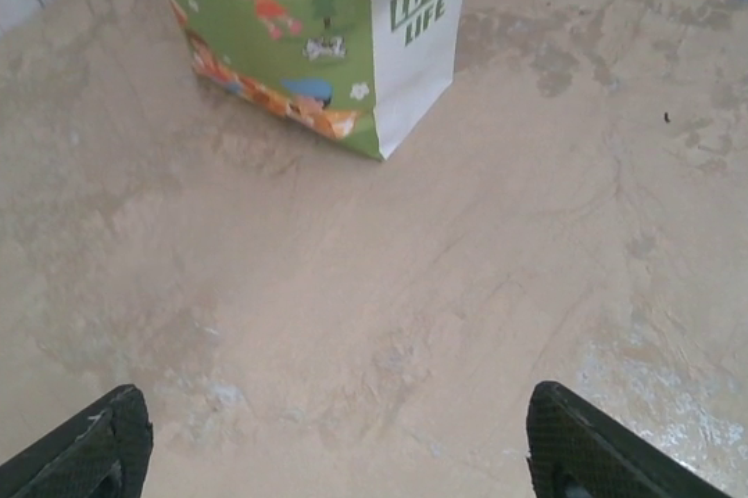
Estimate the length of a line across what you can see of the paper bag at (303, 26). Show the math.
Physical span ≈ 20.6 cm
Edges: (182, 26), (457, 26)
Apparent span = 457 - 182 = 275 px
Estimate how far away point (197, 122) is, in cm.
45.6
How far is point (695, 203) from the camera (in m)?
0.41
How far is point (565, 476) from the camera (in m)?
0.08
